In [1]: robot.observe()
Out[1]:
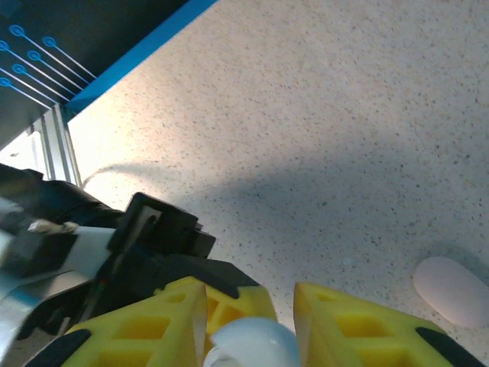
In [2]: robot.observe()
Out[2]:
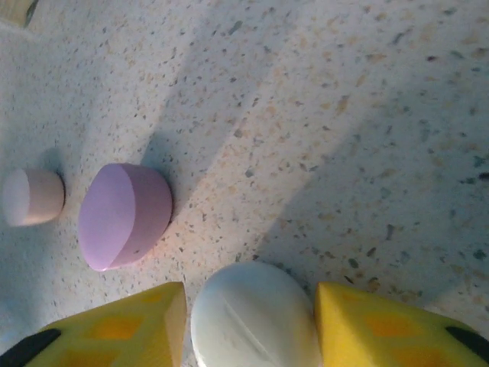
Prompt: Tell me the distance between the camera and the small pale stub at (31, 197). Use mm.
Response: 201

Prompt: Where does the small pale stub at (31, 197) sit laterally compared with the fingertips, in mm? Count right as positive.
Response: -147

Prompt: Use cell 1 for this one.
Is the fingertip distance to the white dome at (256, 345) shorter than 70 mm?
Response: Yep

